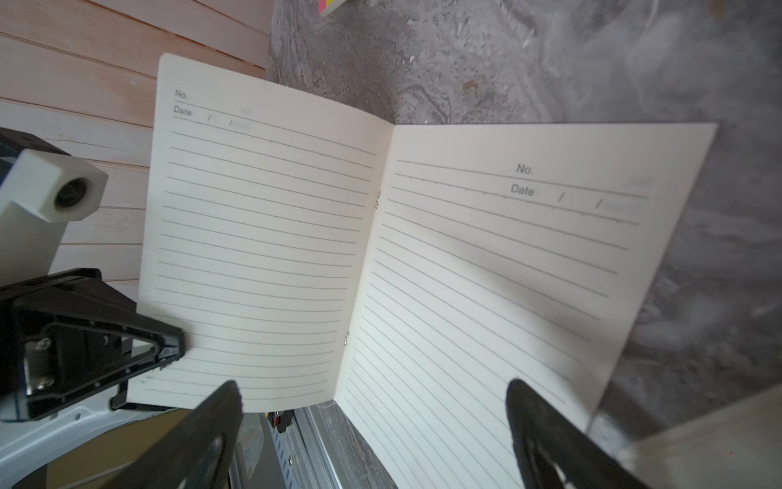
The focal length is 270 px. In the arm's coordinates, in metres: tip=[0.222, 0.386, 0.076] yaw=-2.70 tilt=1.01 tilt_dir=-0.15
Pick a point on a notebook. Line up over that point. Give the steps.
Notebook: pixel (376, 265)
Where the gripper would land: (480, 355)
Gap right in the image ≈ -0.082 m
Gap up in the image ≈ 0.037 m
Image right, in the arm's axes = (cos(yaw), sin(yaw)) = (cos(-2.70), sin(-2.70)) = (-0.904, -0.427)
Image up, in the arm's axes = (-sin(yaw), cos(yaw)) = (0.427, -0.904)
Move = gap right * image right + gap up * image up = -0.082 * (-0.904, -0.427) + 0.037 * (0.427, -0.904) = (0.090, 0.002) m
Target = tip + move = (0.222, 0.386) + (0.090, 0.002) = (0.312, 0.388) m
Distance to move = sqrt(0.090^2 + 0.002^2) = 0.090 m
Lined up before moving (within 0.02 m)? 0.090 >= 0.02, so no
